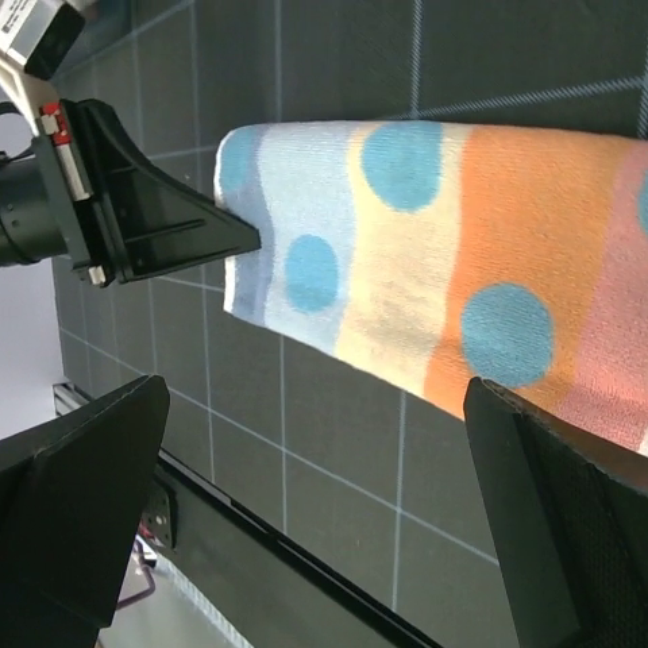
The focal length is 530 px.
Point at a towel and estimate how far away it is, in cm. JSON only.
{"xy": [559, 266], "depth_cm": 19.8}
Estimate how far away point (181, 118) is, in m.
0.427
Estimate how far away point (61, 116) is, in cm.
26.5
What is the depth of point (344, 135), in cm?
26.2
